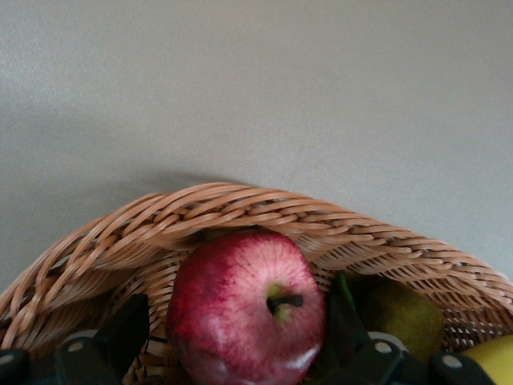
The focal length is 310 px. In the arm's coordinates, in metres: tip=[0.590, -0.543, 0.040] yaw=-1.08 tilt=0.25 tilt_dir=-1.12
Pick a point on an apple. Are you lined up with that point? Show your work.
Apple: at (244, 318)
Where the gripper would land: (239, 313)
Offset right in the picture ≈ -0.004 m
Offset up in the picture ≈ 0.017 m
Picture right, in the arm's axes = (cos(yaw), sin(yaw)) = (cos(-1.08), sin(-1.08)) = (0.471, -0.882)
Picture up, in the arm's axes = (-sin(yaw), cos(yaw)) = (0.882, 0.471)
Move = offset right × picture right + offset up × picture up = -0.004 × (0.471, -0.882) + 0.017 × (0.882, 0.471) = (0.013, 0.012) m
New position = tip + move = (0.590, -0.543) + (0.013, 0.012) = (0.603, -0.531) m
Length of the move = √(0.013² + 0.012²) = 0.018 m
Lined up (within 0.02 m)? 0.018 < 0.02, so yes
